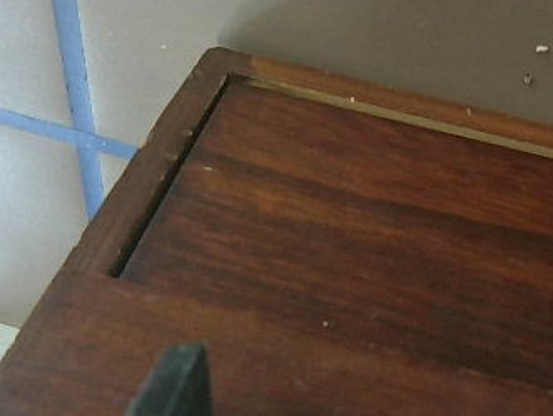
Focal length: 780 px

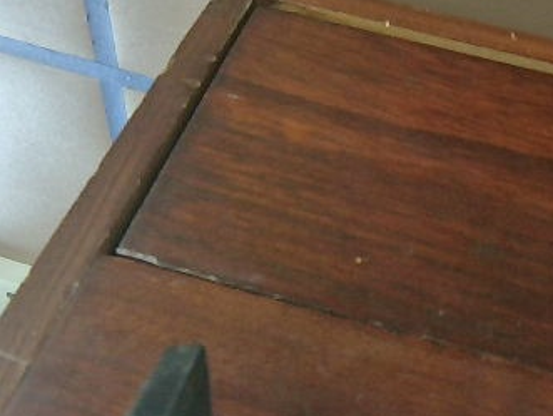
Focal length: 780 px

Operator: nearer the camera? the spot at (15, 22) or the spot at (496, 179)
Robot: The spot at (496, 179) is the nearer one.
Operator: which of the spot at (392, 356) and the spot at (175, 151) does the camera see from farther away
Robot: The spot at (175, 151) is farther.
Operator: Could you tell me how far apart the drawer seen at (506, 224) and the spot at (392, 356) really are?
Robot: About 49 mm apart.
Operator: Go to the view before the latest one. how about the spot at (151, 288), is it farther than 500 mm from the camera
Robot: No.
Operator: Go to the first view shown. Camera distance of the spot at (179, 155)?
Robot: The spot at (179, 155) sits about 247 mm away.
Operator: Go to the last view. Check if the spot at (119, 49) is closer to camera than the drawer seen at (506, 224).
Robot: No.
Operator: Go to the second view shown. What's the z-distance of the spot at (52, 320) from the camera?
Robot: Somewhere near 183 mm.
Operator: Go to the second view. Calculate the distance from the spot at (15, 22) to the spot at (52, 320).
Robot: Somewhere around 183 mm.
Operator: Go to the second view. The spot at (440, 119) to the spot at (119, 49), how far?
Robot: Close to 151 mm.
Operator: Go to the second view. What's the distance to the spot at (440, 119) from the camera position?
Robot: Around 220 mm.
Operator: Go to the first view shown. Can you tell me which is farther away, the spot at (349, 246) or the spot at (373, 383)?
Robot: Farther: the spot at (349, 246)
